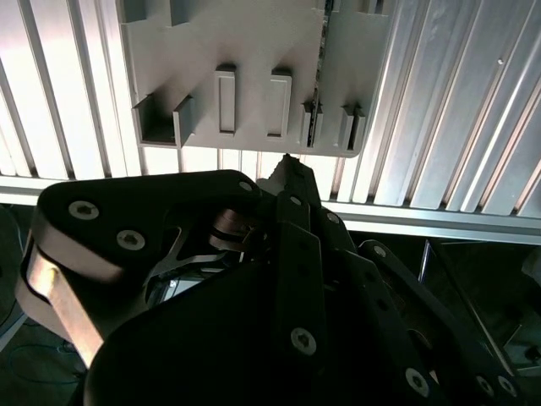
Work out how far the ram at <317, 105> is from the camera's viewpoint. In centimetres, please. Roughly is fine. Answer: 29
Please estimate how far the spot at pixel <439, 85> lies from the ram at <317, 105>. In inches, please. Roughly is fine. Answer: 4
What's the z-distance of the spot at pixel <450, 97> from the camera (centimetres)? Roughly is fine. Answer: 30
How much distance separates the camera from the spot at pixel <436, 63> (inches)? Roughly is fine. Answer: 11
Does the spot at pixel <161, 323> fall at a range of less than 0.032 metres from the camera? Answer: No
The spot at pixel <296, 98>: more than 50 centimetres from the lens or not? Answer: No
